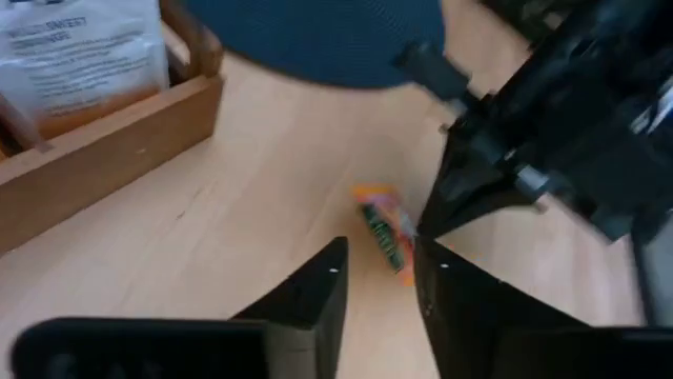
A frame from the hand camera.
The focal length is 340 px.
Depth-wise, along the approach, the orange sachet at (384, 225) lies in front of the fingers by 4.7 in.
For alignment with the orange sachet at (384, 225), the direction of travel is right.
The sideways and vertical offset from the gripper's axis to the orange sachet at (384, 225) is 0.8 in right and 1.8 in down.
